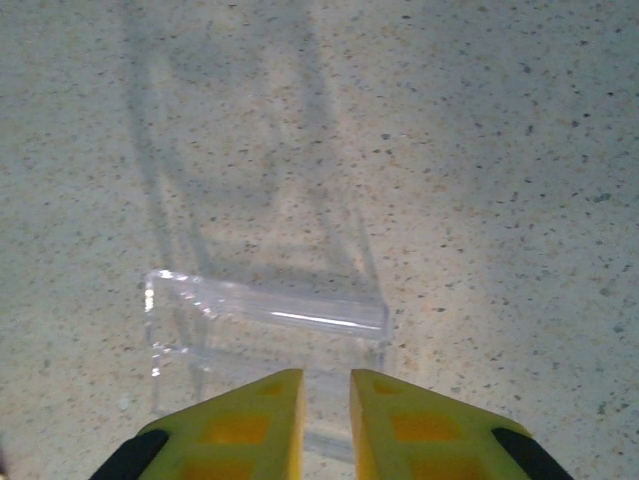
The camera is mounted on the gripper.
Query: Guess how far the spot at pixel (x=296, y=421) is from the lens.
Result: The scene depth at the spot at pixel (x=296, y=421) is 0.073 m.
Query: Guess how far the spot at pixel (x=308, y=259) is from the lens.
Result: The scene depth at the spot at pixel (x=308, y=259) is 0.216 m.
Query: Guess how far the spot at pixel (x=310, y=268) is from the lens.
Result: The scene depth at the spot at pixel (x=310, y=268) is 0.215 m.
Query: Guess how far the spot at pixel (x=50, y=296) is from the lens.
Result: The scene depth at the spot at pixel (x=50, y=296) is 0.257 m.
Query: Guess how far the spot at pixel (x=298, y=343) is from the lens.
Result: The scene depth at the spot at pixel (x=298, y=343) is 0.212 m.
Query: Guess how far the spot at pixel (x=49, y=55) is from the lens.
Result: The scene depth at the spot at pixel (x=49, y=55) is 0.280 m.
